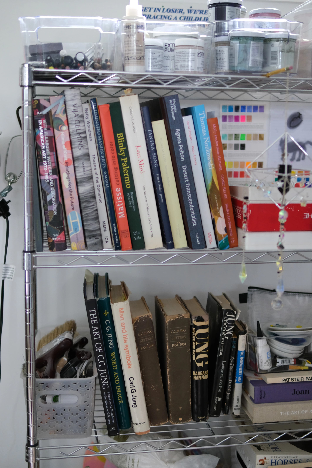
the book on shelf near x=100, y=353 depth: 103.0 centimeters
the jar of teal paint near x=246, y=50 to the scrub brush with bristles near x=56, y=333 dist: 72.6 centimeters
the worn brown book cover near x=149, y=362 range from camera: 106.1 centimeters
the scrub brush with bristles near x=56, y=333 distance from viewpoint: 116.8 centimeters
less depth (the surface at x=11, y=163 vs the surface at x=116, y=305): The surface at x=116, y=305
the jar of teal paint near x=246, y=50 depth from viewpoint: 101.0 centimeters
